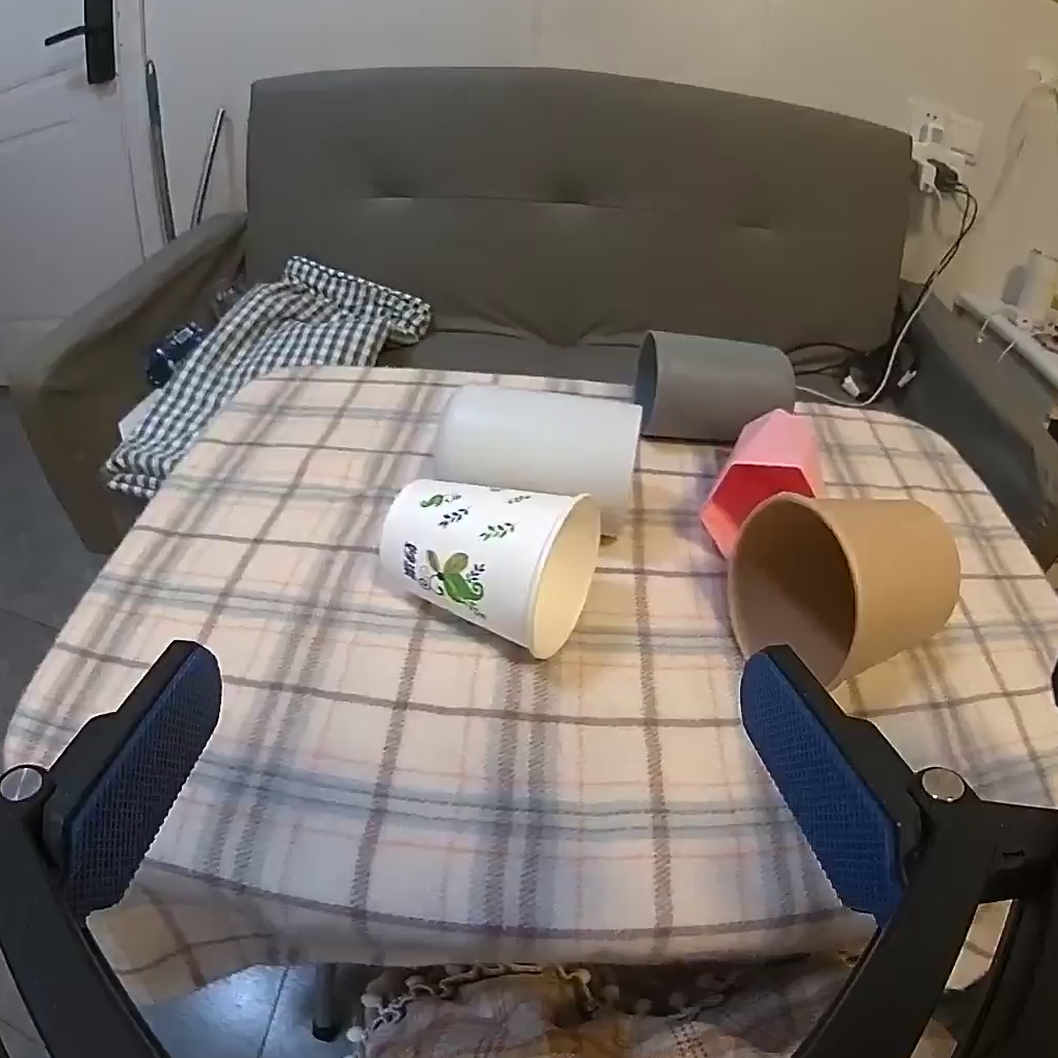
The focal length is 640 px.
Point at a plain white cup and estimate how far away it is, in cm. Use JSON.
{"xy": [538, 452], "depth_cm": 30.7}
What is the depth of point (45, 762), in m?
0.204
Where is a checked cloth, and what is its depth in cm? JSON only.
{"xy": [285, 337], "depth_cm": 86.6}
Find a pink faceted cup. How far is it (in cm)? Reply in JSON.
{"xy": [766, 477], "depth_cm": 29.3}
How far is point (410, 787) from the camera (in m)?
0.218
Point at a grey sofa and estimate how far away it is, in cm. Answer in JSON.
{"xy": [575, 223], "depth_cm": 94.2}
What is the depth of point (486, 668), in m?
0.267
